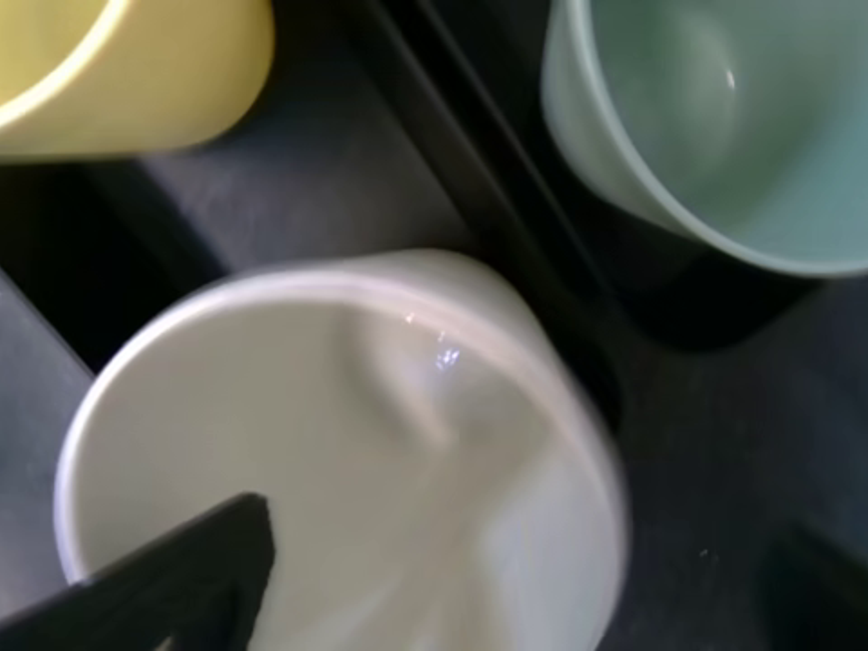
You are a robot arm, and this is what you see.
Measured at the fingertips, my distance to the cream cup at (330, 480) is 0.065 m.
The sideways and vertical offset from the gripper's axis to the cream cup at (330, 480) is 0.046 m left and 0.027 m down.
